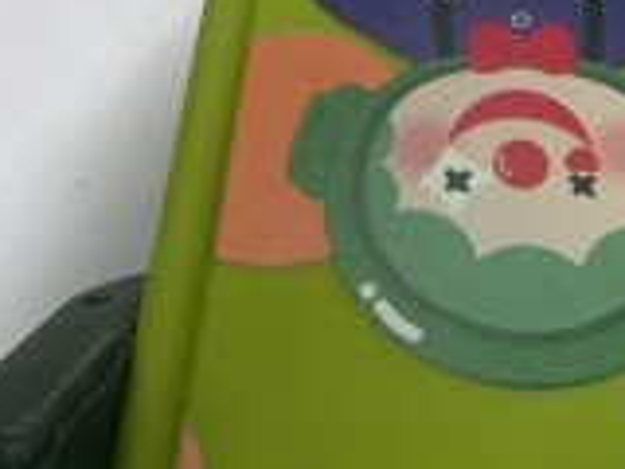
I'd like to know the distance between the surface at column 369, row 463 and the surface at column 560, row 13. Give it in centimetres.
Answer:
It's about 5.0 cm.
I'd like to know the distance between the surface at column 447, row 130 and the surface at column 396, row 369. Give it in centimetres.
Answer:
It's about 2.4 cm.
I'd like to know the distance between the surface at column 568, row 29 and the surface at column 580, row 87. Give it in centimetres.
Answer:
It's about 0.8 cm.
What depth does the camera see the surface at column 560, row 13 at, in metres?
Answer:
I'd estimate 0.086 m.
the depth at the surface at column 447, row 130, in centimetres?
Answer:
Looks like 8.1 cm.
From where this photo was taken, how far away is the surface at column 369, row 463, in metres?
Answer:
That's 0.069 m.
